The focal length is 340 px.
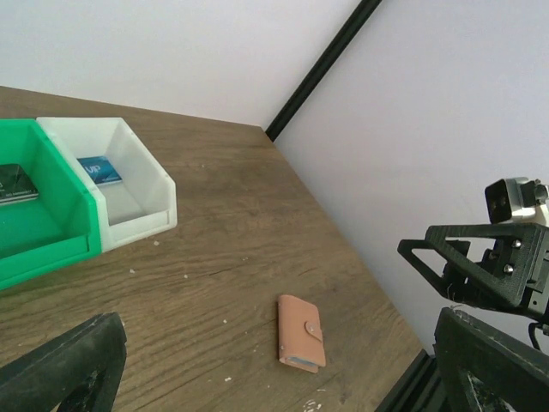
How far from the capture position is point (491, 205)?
348 millimetres

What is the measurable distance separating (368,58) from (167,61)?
48.0cm

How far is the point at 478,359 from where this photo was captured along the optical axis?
0.247 feet

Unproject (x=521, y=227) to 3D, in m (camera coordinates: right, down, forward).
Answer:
(0.191, 0.015, 0.261)

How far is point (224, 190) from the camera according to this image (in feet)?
2.23

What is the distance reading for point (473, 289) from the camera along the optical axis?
320 millimetres

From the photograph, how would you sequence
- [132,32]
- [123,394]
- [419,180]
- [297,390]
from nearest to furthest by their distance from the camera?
1. [123,394]
2. [297,390]
3. [132,32]
4. [419,180]

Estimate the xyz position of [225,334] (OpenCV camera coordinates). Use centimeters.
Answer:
(-7.3, 17.3, 46.2)

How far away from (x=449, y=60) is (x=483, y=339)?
0.79 meters

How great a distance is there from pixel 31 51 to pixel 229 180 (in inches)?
15.24

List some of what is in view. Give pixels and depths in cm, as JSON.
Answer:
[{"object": "card holder", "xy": [300, 332], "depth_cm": 51.3}]

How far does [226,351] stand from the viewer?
1.462ft

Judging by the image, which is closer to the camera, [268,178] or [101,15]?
[101,15]

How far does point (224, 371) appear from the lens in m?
0.43

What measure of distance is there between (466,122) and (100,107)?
2.395 ft

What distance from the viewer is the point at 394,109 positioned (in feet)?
2.60

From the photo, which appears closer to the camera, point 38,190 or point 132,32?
point 38,190

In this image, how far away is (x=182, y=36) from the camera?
0.62m
